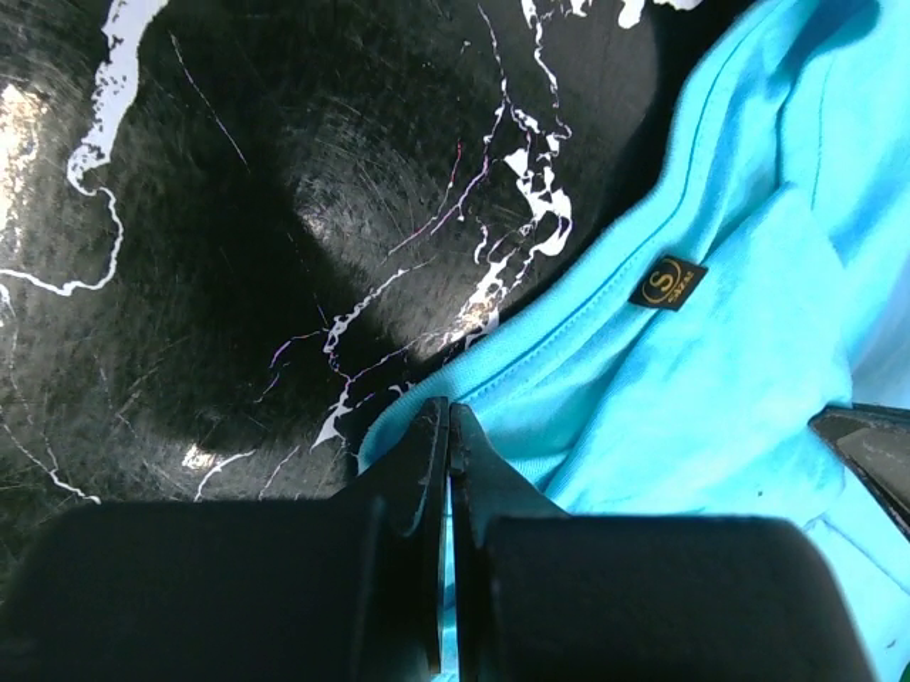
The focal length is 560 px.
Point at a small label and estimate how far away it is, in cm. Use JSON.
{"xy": [668, 284], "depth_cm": 15.8}
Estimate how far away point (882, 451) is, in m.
0.225
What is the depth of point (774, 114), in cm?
16.2
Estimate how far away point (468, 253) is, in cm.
13.8
